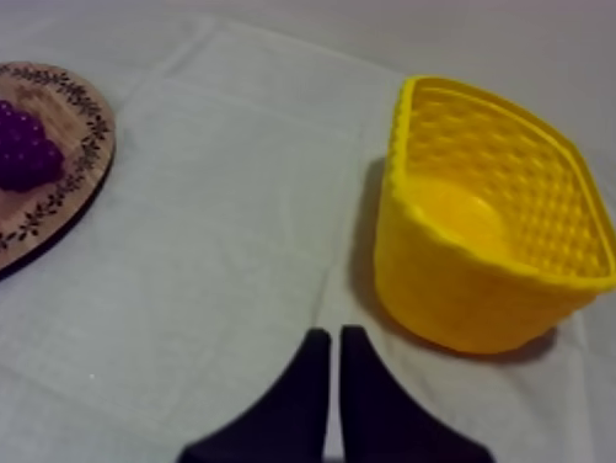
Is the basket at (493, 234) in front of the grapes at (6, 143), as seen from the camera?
No.
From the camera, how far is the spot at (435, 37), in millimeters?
Around 578 millimeters.
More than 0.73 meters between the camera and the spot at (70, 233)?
No.
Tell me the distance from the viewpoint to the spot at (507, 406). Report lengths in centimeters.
Around 29.8 centimeters.
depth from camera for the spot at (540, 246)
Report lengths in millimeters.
Around 378 millimeters.
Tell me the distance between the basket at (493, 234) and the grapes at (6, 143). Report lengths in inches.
Around 16.7 inches.
